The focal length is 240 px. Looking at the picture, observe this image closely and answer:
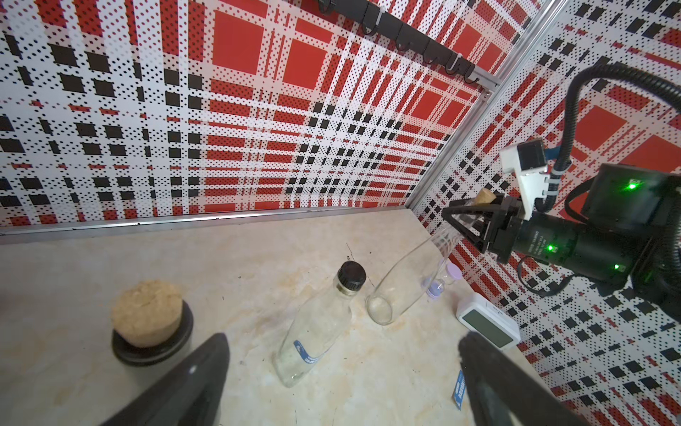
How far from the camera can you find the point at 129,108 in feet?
1.210

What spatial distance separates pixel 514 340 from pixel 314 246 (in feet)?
1.729

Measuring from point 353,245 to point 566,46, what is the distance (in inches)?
27.26

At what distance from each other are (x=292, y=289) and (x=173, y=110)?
373 mm

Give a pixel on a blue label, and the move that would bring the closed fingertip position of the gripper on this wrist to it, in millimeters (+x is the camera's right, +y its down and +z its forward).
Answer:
(305, 355), offset (-49, 122, 209)

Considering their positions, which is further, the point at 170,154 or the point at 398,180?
the point at 398,180

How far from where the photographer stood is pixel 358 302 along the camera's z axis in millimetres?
548

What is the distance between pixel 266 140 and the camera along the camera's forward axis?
0.520 metres

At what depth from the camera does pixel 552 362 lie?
2.089ft

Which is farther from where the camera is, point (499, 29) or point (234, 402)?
point (499, 29)

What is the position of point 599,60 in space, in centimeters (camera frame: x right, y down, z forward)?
(57.1, -31.4, 53.3)

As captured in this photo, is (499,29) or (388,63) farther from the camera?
(499,29)

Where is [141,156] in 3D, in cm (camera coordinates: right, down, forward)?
(-36.2, -9.1, 42.7)

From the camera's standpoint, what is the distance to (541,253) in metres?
0.301

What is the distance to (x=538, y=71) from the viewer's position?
622mm

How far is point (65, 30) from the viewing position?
0.285m

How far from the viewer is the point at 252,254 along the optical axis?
524 millimetres

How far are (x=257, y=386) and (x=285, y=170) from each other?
0.423 m
